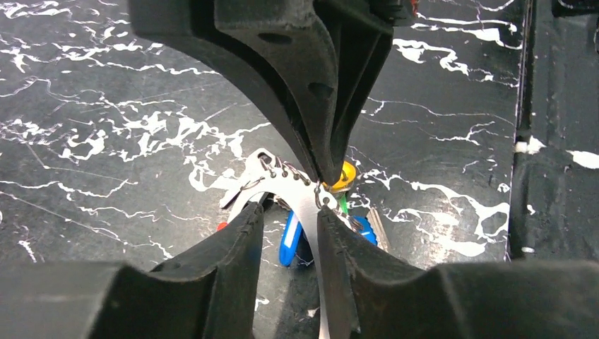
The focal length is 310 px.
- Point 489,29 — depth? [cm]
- 24.7 cm
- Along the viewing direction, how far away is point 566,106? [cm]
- 21.0 cm
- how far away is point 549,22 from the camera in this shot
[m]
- 0.242 m
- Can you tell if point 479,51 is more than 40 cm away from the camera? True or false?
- false
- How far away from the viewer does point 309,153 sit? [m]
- 0.141 m
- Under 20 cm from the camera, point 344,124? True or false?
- true
